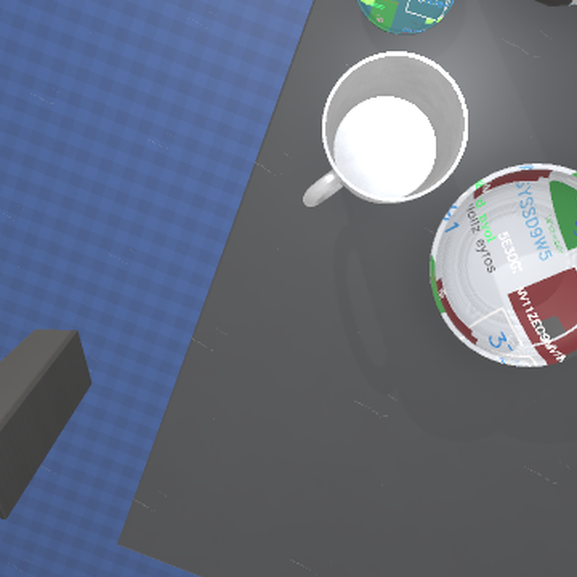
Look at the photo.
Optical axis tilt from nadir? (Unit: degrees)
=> 9°
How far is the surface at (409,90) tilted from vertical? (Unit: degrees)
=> 2°
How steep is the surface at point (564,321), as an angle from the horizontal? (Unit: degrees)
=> 36°
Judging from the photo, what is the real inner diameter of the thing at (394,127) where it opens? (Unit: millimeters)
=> 88 millimetres
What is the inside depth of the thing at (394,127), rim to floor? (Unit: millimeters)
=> 99 millimetres
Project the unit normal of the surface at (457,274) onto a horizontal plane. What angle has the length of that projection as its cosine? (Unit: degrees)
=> 61°
